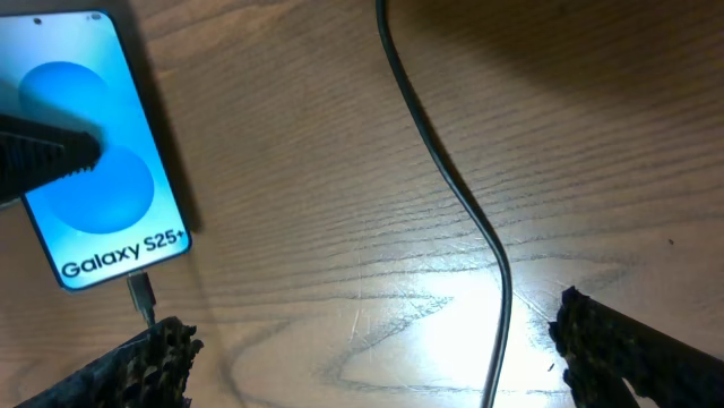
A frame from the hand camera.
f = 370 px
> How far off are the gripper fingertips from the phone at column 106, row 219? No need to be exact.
roughly 8 inches
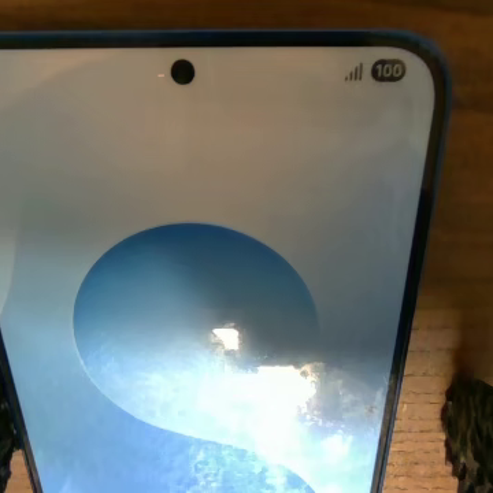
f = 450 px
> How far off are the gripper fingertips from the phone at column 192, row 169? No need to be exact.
roughly 2 inches
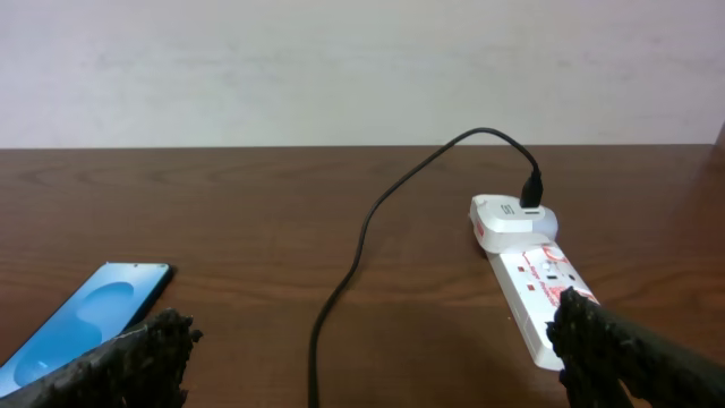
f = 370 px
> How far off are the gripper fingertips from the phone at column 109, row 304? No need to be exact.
roughly 12 inches
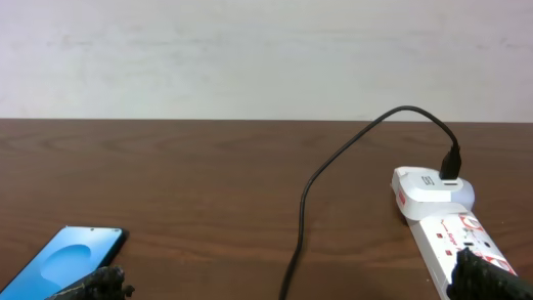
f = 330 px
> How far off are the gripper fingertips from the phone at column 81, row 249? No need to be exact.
roughly 12 inches
